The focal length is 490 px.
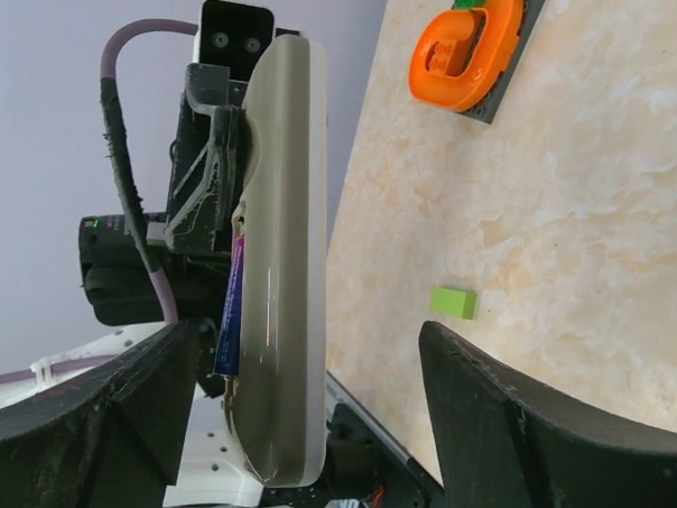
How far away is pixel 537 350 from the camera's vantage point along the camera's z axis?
1.287 feet

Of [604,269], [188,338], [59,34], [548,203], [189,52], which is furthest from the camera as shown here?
[189,52]

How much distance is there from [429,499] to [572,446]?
1.494ft

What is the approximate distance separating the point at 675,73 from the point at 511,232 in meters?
0.162

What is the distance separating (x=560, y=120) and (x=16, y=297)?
0.677 m

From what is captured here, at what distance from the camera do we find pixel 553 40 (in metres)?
0.429

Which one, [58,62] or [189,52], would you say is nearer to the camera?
[58,62]

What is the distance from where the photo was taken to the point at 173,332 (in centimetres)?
12.6

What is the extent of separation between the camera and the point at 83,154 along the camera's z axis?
0.630 metres

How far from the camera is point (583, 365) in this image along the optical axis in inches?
13.98

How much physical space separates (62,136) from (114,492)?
64.9 cm

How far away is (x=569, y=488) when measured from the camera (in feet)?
0.203

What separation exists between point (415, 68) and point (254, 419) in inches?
20.24

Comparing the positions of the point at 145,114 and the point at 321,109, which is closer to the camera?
the point at 321,109

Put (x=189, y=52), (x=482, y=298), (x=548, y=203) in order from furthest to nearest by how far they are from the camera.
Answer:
(x=189, y=52)
(x=482, y=298)
(x=548, y=203)

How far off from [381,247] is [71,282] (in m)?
0.428

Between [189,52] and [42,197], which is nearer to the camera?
[42,197]

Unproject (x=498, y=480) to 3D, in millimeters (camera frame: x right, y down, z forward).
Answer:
(28, 40, 85)

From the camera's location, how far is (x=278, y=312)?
0.408 feet

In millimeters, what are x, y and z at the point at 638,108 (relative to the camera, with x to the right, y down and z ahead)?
(212, -103, 351)

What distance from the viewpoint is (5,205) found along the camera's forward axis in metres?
0.602

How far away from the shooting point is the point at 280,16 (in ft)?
2.305

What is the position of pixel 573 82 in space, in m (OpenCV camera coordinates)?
(0.191, -0.140, 0.404)
